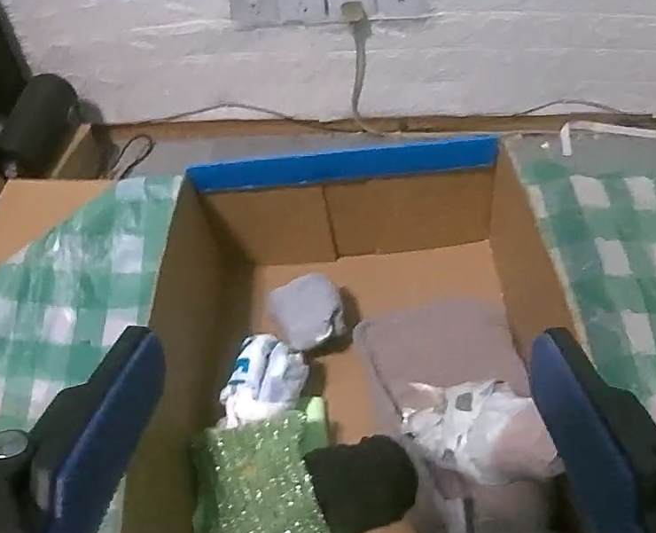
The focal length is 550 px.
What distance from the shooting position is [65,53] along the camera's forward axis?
0.968 meters

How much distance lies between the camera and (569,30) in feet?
2.728

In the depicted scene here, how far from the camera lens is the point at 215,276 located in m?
0.421

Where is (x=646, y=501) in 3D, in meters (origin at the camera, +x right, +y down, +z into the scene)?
(0.047, 0.037, 0.066)

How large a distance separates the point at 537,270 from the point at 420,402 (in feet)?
0.352

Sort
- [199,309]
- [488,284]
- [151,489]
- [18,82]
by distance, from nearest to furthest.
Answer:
[151,489], [199,309], [488,284], [18,82]

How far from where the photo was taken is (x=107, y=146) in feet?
3.681

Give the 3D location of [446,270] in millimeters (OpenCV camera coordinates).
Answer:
(93, 5, 424)

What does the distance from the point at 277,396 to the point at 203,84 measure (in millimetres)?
837

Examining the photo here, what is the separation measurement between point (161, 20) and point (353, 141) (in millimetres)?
441

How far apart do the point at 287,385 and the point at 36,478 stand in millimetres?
270

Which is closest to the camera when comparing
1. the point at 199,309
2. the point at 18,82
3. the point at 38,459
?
the point at 38,459

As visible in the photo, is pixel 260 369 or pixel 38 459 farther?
pixel 260 369

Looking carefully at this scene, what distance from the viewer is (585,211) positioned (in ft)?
1.363

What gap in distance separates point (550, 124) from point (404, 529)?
0.909m

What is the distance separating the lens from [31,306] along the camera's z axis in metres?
0.434

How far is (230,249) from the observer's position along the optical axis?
436 millimetres

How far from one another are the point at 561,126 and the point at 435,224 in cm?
73.9

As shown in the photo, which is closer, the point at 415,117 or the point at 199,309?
the point at 199,309

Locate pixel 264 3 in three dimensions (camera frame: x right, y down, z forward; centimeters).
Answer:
(-11.3, -44.9, 85.7)

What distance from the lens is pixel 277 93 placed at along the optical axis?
1019 mm

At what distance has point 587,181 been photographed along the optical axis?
1.411 feet

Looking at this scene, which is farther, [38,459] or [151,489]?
[151,489]
